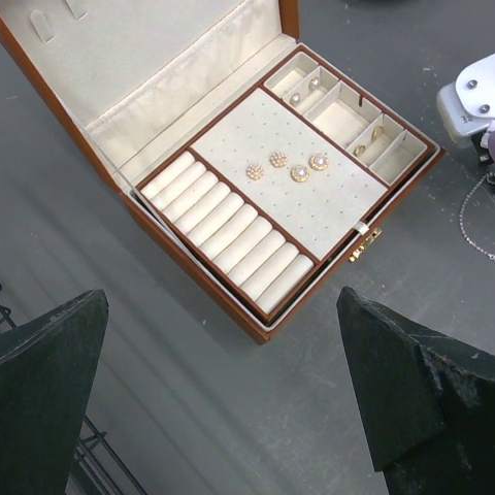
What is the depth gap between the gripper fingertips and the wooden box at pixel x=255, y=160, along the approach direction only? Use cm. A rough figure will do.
20 cm
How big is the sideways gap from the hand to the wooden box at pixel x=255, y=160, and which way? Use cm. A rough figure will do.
3 cm to the right
